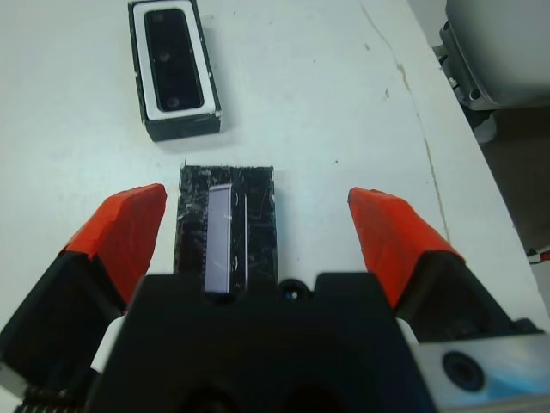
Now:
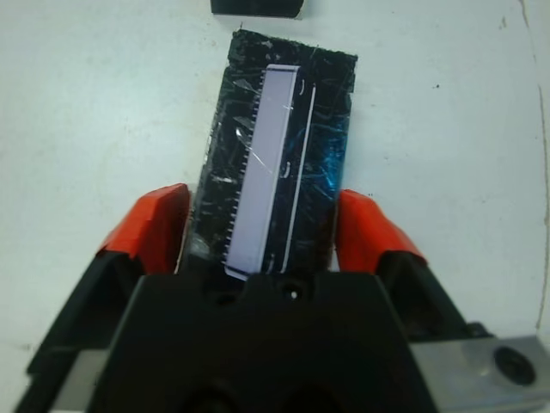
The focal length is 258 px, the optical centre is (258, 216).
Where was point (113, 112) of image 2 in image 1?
hidden
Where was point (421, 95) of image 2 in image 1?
[326, 172]
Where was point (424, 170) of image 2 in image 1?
[339, 231]
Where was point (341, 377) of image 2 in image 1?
on the gripper
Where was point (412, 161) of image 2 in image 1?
[329, 226]
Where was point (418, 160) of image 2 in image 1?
[334, 224]
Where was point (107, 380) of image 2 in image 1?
on the gripper
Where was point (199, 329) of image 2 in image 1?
on the gripper
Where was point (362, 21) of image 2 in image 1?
[271, 123]
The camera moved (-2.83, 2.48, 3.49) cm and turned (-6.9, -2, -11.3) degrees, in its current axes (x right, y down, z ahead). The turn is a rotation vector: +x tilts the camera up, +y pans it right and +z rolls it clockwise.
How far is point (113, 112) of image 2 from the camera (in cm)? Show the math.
Same point in image 1: hidden, so can't triangulate
Estimated depth ≈ 13.0 cm
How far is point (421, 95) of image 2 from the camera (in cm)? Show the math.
Same point in image 1: (326, 172)
Lens distortion: small
Corrected for the turn = (326, 172) rotated by (6.9, 2, 11.3) degrees = (348, 155)
Parallax in x = 348 - 421 = -73 px
Pixels from centre = 348 - 258 = 90 px
Depth = (focal length · move right - pixels from centre · move ahead) / parallax = (258 · (-2.83) - 90 · 3.49) / (-73) = (-730.14 - 314.1) / (-73) = -1044.24 / (-73) = 14.3 cm
